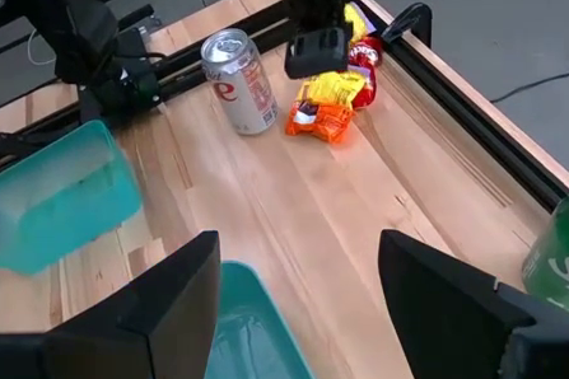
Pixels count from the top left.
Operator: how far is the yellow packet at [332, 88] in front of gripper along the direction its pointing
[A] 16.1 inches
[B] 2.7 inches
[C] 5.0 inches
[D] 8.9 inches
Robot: [A] 16.1 inches
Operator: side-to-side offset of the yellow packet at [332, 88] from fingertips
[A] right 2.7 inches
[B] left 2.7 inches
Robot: [A] right 2.7 inches
